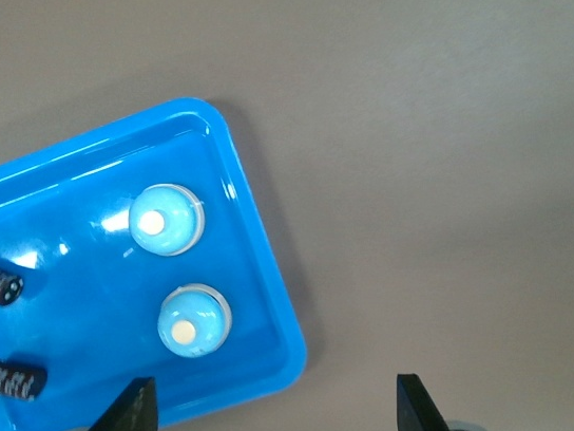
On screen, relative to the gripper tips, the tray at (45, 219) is higher.
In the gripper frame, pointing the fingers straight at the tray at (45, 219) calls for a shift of 22 cm to the left and 5 cm up.
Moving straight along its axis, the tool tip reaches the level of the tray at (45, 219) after 22 cm.
